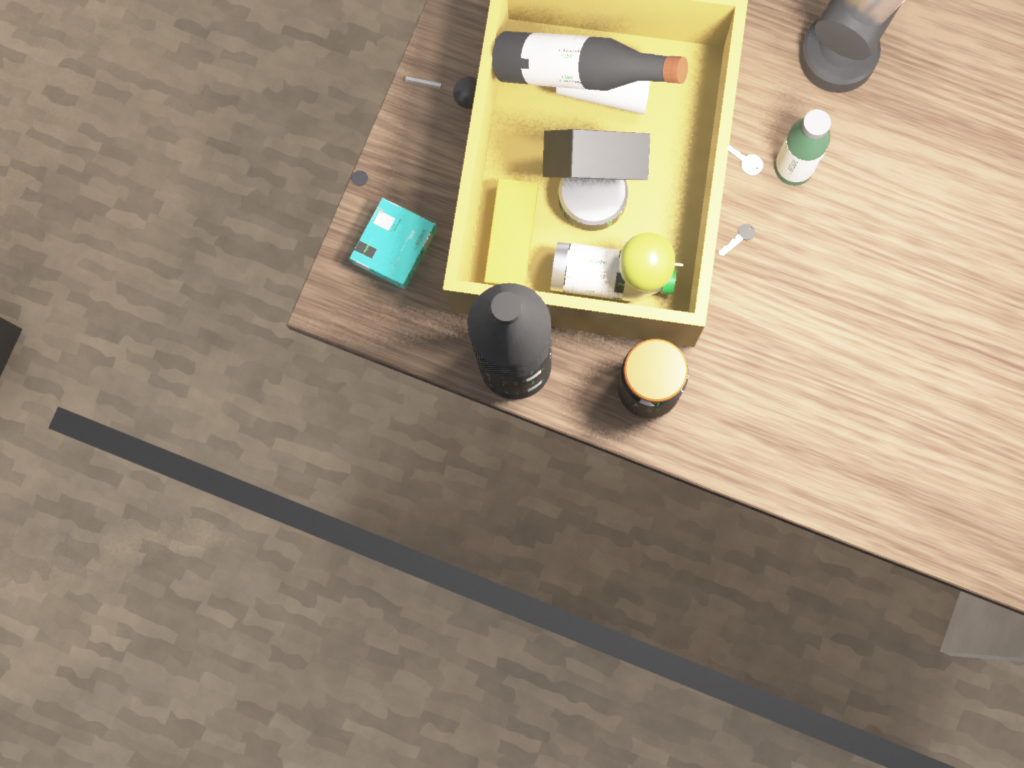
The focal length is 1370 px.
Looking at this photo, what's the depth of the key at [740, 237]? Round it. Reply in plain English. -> It's about 1.7 metres away.
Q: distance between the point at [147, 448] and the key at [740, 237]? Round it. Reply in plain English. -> approx 0.8 metres
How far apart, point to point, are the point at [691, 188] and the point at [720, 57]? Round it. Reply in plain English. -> ~0.2 metres
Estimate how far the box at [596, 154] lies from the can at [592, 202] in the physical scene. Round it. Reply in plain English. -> Estimated: 0.1 metres.
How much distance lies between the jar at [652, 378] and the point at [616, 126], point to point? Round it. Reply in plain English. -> ~0.4 metres
